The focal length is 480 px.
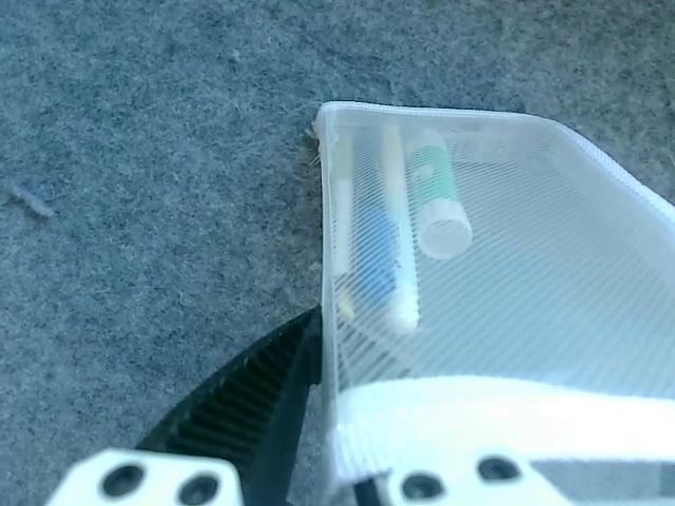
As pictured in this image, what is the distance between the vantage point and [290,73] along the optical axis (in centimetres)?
25.1

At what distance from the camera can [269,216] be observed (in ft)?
0.819

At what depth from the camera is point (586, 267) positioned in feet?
0.496

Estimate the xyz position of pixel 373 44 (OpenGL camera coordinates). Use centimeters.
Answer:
(2.1, 10.8, -25.3)

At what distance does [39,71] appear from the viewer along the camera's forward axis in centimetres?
24.3

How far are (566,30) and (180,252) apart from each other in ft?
0.784

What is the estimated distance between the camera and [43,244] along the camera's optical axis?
24.3 cm

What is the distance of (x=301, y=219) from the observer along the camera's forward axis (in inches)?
9.86

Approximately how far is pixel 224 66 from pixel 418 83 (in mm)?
102

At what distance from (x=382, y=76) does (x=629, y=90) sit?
13.7 centimetres

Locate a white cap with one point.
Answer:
(438, 201)

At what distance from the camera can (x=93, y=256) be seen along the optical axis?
24.5cm

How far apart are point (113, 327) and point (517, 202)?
0.661 ft

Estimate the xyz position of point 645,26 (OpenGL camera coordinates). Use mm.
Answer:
(174, 124, -264)

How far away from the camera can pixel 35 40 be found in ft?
0.796
